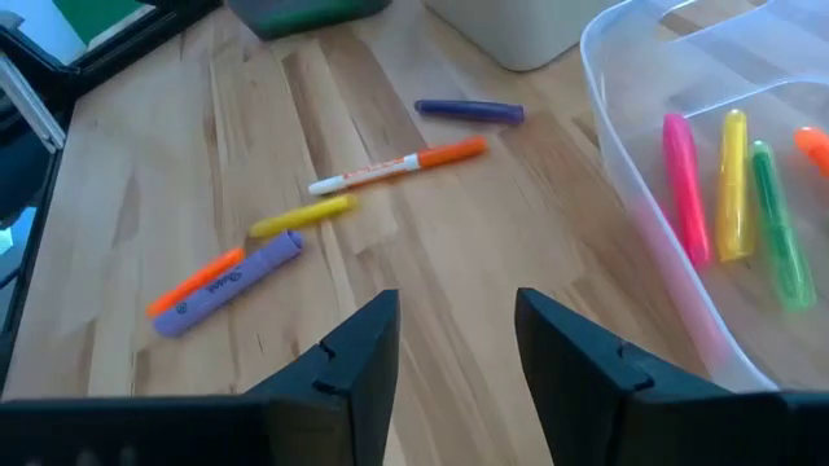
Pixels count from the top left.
(1) Suppose a detector swapped the horizontal pixel positions of the yellow marker located at (303, 215) and the green marker located at (786, 259), with x growing rightward. Would the x-value it gives the green marker located at (786, 259) be too small or too large?
a. too small
b. too large
Solution: a
(2) In a depth map coloured red for near and blue for far, would the yellow marker located at (303, 215) be redder than the green marker located at (786, 259)?
a. yes
b. no
Solution: b
(3) If the image is cropped to the columns between its left edge and the green marker located at (786, 259)'s center, is the purple marker located at (200, 304)'s center inside the crop?
a. no
b. yes
Solution: b
(4) Would a leftward sideways sweep of the gripper, in the camera's view, be the direction that could clip the orange marker located at (231, 258)?
a. yes
b. no
Solution: a
(5) Which way, right or left, should the orange marker located at (231, 258) be pushed, as seen from the camera, to bring it to the middle of the picture?
a. left
b. right
Solution: b
(6) If a grasp were aimed at the exact centre of this view, on which side of the purple marker located at (200, 304) would the gripper close, left or right?
a. right
b. left
Solution: a
